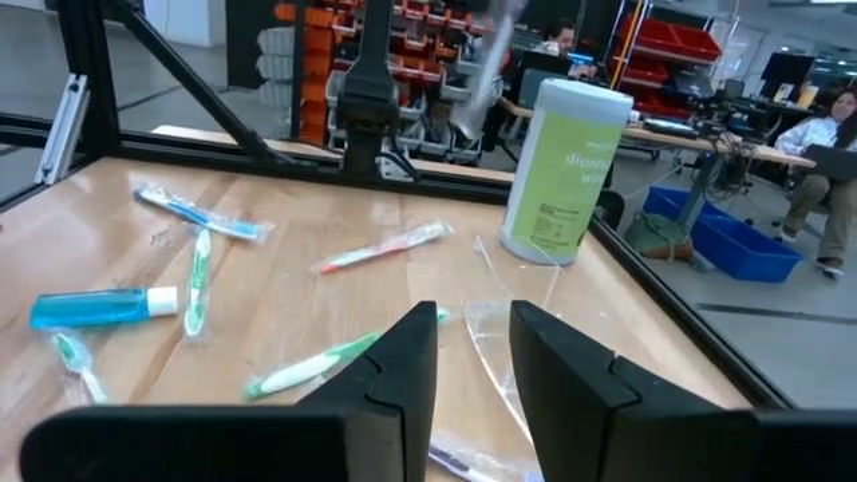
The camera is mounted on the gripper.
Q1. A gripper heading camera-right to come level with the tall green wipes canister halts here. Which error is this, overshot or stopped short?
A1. stopped short

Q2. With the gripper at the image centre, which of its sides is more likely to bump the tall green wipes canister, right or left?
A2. right

